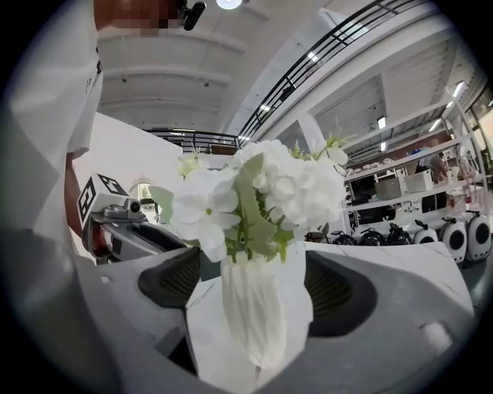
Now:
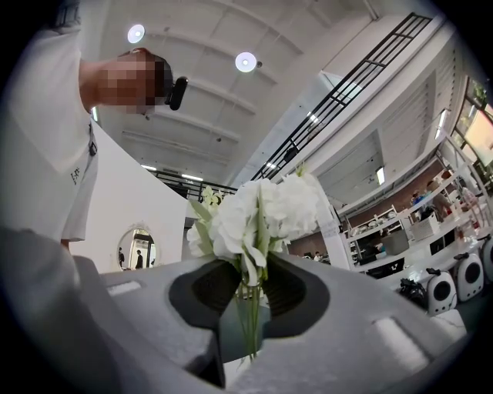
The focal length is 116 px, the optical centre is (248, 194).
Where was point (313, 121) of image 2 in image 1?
[311, 58]
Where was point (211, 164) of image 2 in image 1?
[201, 113]
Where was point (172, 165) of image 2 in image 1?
[161, 123]
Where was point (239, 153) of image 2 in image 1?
[231, 97]
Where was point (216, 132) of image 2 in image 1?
[203, 77]
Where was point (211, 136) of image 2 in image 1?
[197, 82]
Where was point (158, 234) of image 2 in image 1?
[159, 183]
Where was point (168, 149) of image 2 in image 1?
[152, 107]
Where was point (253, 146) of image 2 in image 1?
[245, 88]
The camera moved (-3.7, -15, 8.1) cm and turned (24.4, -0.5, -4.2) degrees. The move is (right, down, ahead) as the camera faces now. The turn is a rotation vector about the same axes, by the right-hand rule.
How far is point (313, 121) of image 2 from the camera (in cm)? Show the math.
In image 1: (311, 58)
Lens distortion: too large to triangulate
Depth ≈ 218.3 cm
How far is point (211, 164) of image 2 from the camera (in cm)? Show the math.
In image 1: (201, 113)
Lens distortion: too large to triangulate
Depth ≈ 637.6 cm
